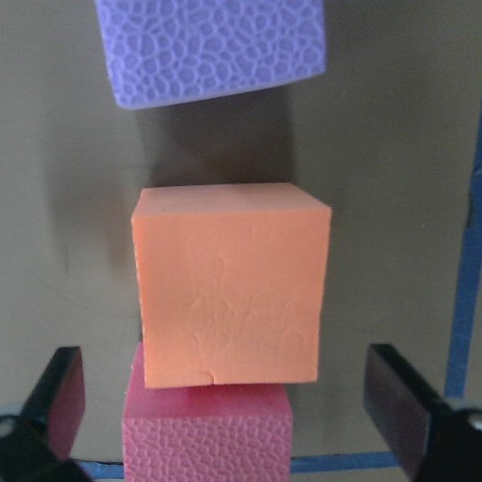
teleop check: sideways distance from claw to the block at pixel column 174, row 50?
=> Left 1.5 cm
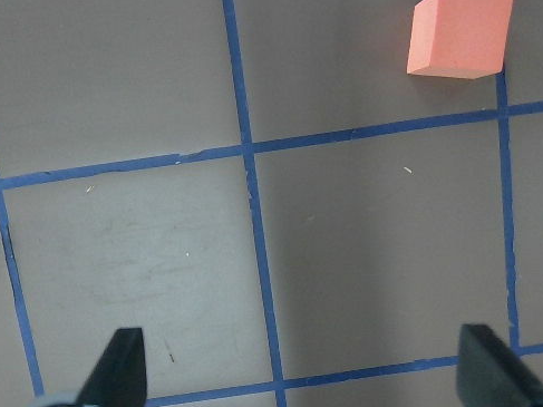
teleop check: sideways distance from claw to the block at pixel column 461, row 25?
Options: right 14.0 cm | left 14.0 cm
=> right 14.0 cm
